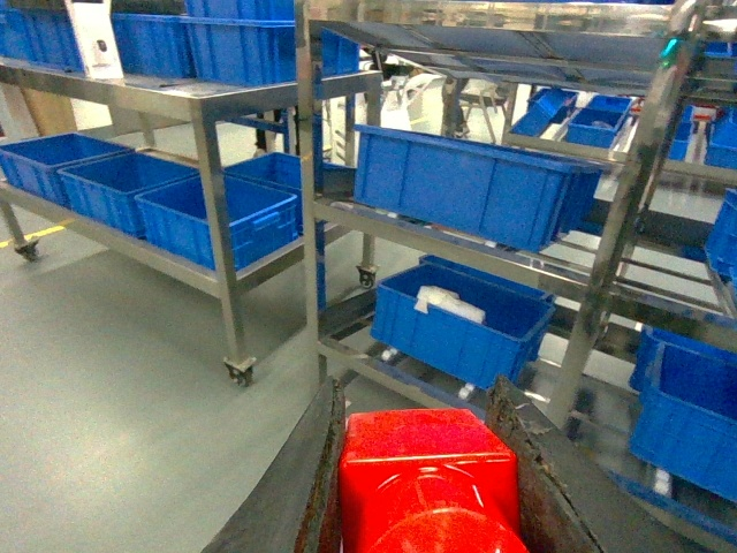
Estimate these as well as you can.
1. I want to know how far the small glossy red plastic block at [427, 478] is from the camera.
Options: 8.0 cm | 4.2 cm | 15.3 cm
8.0 cm
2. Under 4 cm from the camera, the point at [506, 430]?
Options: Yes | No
No
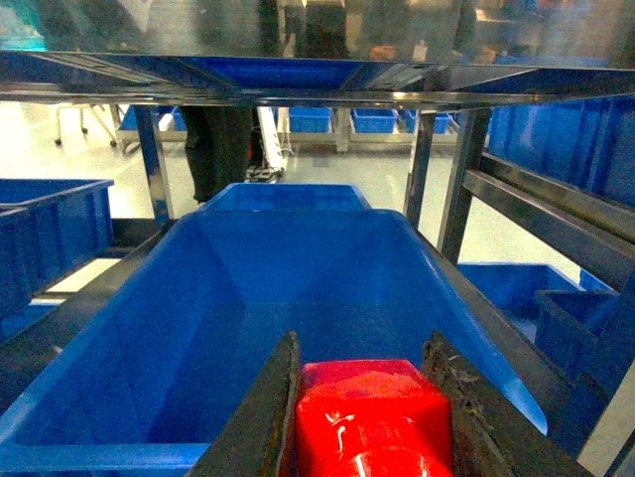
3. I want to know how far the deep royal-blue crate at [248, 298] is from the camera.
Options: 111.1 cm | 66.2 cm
66.2 cm
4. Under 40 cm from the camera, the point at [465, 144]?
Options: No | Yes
No
